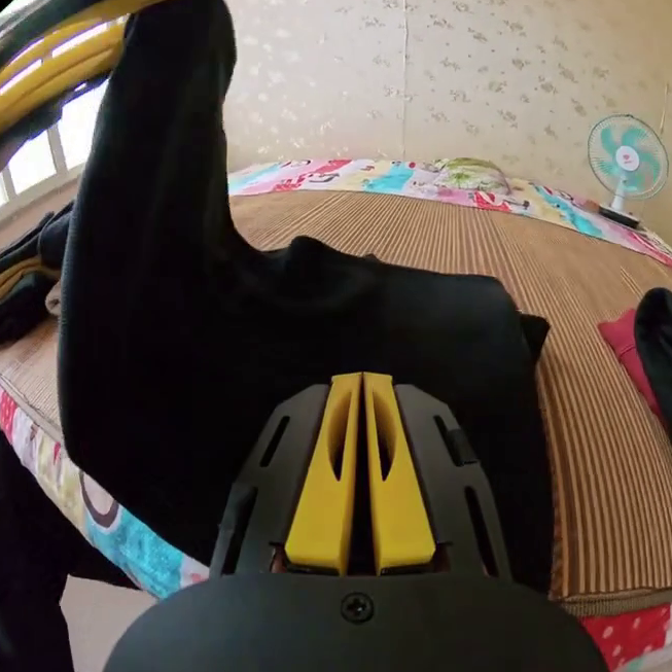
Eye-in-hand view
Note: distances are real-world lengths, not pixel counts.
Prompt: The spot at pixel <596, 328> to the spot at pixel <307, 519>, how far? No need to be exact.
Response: 39 cm

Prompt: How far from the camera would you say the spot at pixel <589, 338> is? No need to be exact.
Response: 25 cm

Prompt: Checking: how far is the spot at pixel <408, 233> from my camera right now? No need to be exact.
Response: 49 cm

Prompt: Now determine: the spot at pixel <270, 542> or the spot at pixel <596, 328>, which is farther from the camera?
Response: the spot at pixel <596, 328>

